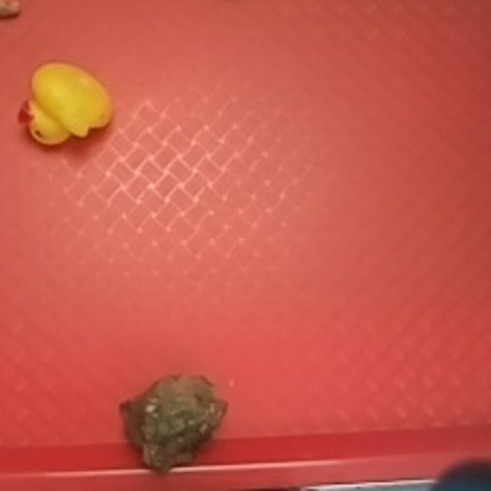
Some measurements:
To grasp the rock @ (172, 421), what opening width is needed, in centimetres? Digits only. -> 3.6
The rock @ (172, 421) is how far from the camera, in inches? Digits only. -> 9.9
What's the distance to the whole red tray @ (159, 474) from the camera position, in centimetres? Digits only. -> 26.3
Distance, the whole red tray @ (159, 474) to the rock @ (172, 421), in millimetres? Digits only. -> 25
